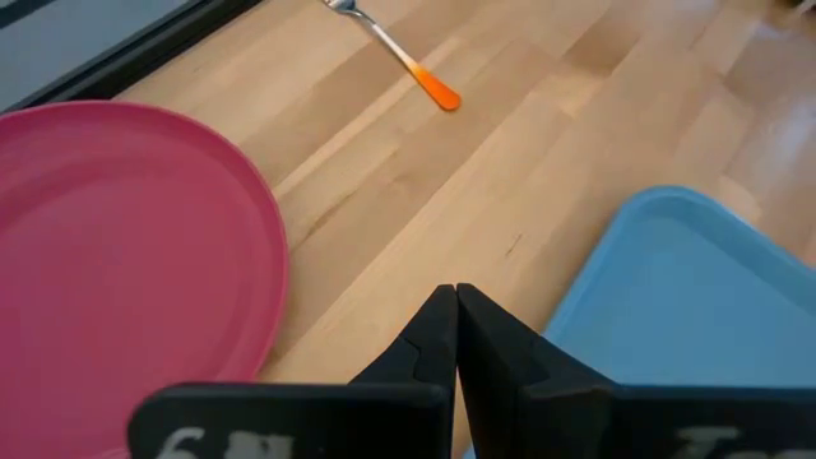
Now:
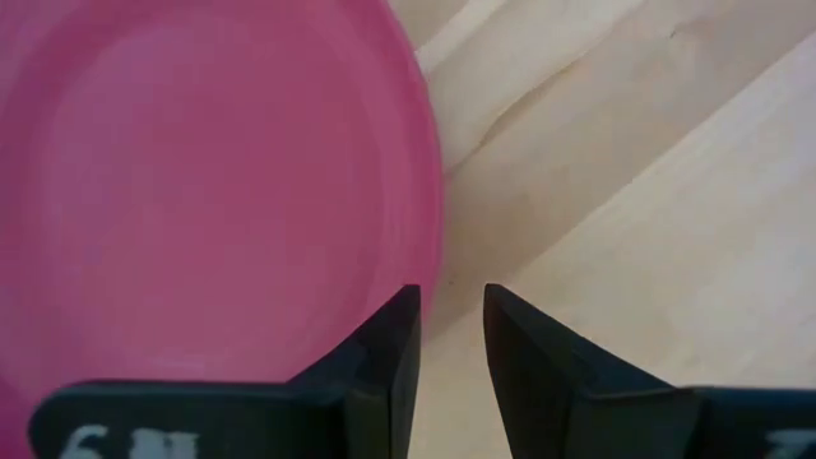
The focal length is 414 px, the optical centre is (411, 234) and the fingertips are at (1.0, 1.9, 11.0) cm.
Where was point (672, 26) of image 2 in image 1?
[392, 178]
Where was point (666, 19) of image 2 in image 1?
[389, 175]
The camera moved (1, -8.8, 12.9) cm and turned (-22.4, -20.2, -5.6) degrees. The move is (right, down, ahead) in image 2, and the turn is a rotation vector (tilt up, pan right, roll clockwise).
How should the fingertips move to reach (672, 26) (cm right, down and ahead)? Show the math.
In image 1: (392, 178)
Lens distortion: small
With the camera's turn undone = (392, 178) rotated by (22.4, 20.2, 5.6) degrees = (569, -10)
Shift in x = 569 - 672 = -103 px
Pixels from centre = 569 - 411 = 158 px
Depth = (focal length * move right - pixels from centre * move ahead) / shift = (414 * 1 - 158 * 12.9) / (-103) = (414 - 2038.2) / (-103) = -1624.2 / (-103) = 15.8 cm
Right of the camera: about 10.1 cm
Down from the camera: about -8.1 cm
From the fingertips = (right, down, depth) - fingertips = (10.1, -8.1, 15.8) - (1.0, 1.9, 11.0) = (9.1, -10.0, 4.8) cm
If I closed now, would that point be between the fingertips? no
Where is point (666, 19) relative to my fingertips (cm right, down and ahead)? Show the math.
In image 1: (389, 175)
Lens distortion: small
With the camera's turn undone = (389, 175) rotated by (22.4, 20.2, 5.6) degrees = (566, -14)
Shift in x = 566 - 666 = -100 px
Pixels from centre = 566 - 411 = 155 px
Depth = (focal length * move right - pixels from centre * move ahead) / shift = (414 * 1 - 155 * 12.9) / (-100) = (414 - 1999.5) / (-100) = -1585.5 / (-100) = 15.9 cm
Right of the camera: about 9.9 cm
Down from the camera: about -8.4 cm
From the fingertips = (right, down, depth) - fingertips = (9.9, -8.4, 15.9) - (1.0, 1.9, 11.0) = (8.9, -10.3, 4.9) cm
If I closed now, would that point be between the fingertips? no
